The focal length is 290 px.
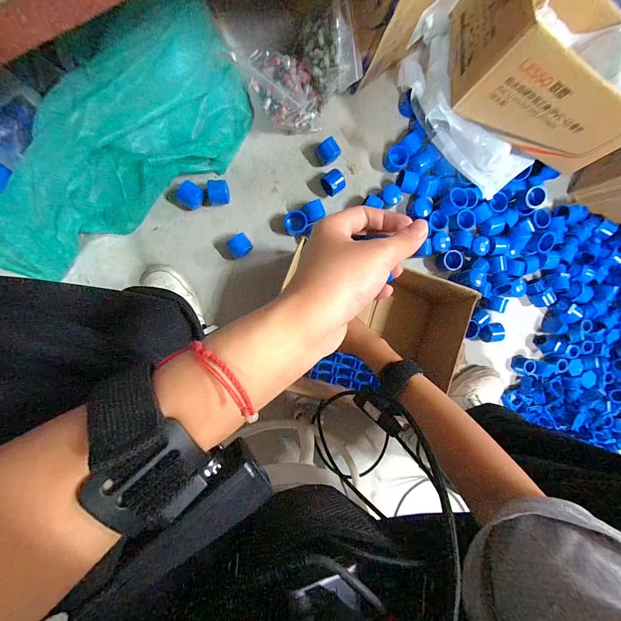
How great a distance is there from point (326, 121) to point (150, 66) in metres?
0.276

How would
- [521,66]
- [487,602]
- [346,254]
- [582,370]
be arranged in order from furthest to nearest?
[582,370]
[521,66]
[487,602]
[346,254]

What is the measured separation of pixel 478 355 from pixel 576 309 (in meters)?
0.221

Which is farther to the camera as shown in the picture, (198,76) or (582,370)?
(582,370)

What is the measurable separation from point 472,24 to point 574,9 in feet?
0.678

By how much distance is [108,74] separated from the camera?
0.342 m

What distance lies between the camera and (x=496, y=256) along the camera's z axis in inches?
22.15

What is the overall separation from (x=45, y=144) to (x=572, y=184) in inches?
35.09

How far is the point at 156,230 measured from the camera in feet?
1.590

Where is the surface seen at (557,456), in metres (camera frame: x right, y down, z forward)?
(0.311, 0.184, 0.362)

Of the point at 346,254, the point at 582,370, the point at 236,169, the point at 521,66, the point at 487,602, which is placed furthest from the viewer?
the point at 582,370

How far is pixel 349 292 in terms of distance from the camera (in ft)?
0.472

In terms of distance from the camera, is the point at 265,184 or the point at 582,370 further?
the point at 582,370

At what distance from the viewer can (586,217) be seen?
58.5 centimetres

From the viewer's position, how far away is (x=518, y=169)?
1.668 feet

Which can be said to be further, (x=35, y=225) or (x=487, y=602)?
(x=35, y=225)

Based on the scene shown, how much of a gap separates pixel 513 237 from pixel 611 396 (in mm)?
407

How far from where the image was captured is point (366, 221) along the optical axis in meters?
0.206

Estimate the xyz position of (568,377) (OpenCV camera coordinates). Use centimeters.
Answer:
(54.7, 14.3, 60.9)

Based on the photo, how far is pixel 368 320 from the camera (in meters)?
0.548

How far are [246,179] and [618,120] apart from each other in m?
0.568

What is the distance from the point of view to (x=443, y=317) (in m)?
0.504

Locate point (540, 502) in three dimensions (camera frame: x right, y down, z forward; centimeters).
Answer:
(17.2, 14.4, 21.6)
